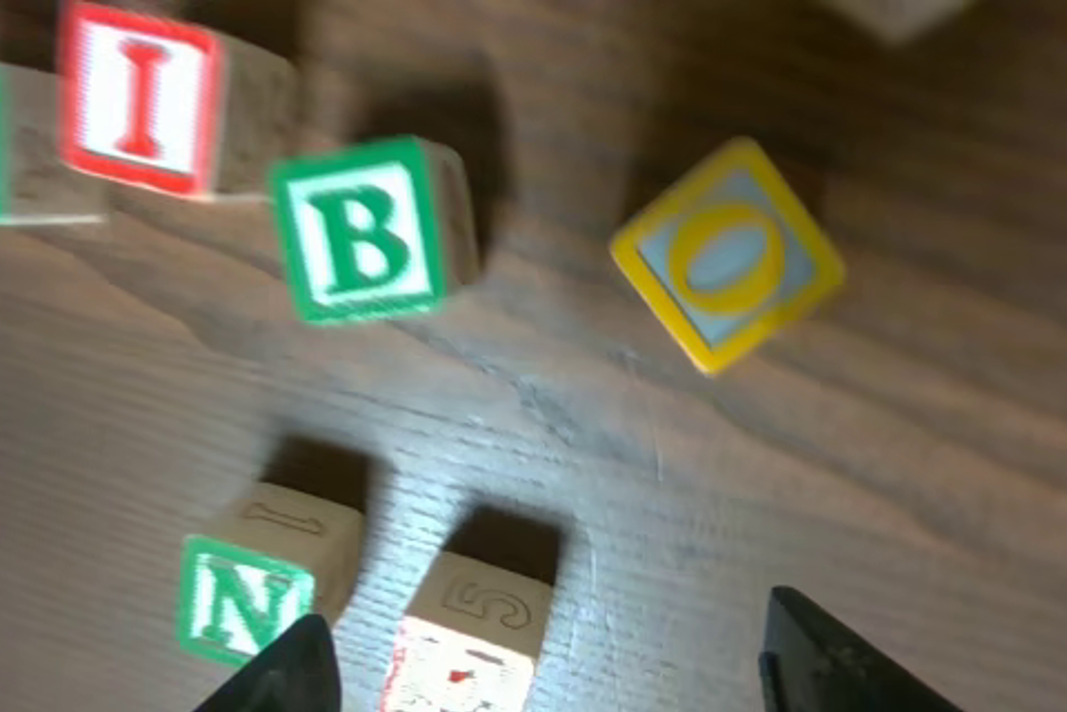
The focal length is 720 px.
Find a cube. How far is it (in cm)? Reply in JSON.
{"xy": [725, 256], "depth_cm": 12.3}
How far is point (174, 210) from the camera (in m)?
0.17
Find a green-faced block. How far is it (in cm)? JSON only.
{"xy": [247, 592], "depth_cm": 15.4}
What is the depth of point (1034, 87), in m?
0.14
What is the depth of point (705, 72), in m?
0.14
